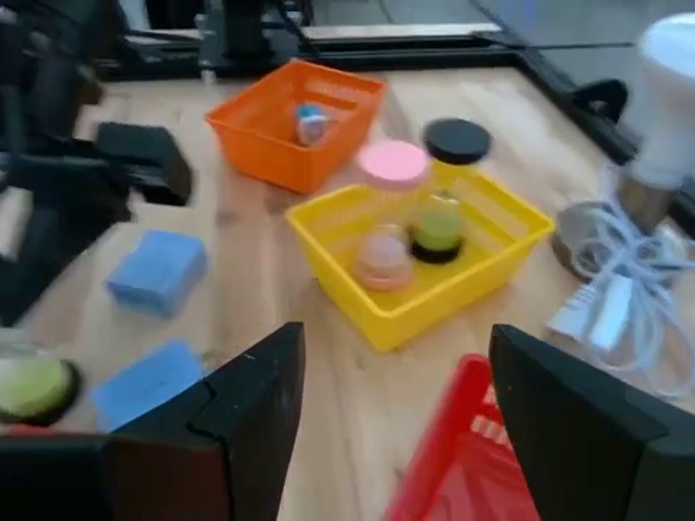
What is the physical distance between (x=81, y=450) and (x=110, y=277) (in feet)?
1.010

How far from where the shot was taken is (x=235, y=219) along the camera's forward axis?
0.400 meters

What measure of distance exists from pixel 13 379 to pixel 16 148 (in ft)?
0.479

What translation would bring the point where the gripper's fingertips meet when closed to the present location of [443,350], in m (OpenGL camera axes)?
(0.052, -0.041, -0.200)

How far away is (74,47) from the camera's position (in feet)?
0.789

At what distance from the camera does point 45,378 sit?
27.1cm

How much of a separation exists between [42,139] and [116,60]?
1.402ft

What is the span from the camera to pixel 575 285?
356 millimetres

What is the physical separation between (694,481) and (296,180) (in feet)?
1.267

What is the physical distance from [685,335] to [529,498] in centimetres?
15.8

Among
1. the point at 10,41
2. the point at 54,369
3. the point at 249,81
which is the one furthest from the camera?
the point at 249,81

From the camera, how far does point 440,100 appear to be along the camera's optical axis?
22.83 inches

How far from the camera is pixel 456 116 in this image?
0.552 metres

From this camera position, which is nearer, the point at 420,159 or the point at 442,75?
the point at 420,159

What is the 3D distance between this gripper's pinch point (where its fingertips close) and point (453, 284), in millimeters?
179

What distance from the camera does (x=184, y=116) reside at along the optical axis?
1.730 feet

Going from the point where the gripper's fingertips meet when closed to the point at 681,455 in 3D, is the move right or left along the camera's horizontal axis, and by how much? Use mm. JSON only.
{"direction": "right", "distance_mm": 26}

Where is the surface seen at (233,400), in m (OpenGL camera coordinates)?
(-0.016, -0.020, -0.068)

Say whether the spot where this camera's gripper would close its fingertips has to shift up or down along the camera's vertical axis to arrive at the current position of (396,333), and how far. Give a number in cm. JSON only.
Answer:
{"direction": "down", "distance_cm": 2.6}

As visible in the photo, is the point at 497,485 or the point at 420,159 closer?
the point at 497,485

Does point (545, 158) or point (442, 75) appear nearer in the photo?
point (545, 158)

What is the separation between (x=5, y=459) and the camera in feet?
0.116

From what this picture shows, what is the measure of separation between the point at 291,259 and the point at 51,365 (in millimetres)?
172

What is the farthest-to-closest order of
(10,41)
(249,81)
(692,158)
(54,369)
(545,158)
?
(249,81) > (545,158) > (692,158) > (54,369) > (10,41)

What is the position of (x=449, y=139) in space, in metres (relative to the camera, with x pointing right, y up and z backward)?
(0.067, 0.079, -0.308)

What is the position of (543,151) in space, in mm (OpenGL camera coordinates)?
(211, 117, -501)

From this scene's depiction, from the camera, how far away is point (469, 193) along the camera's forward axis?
0.355m
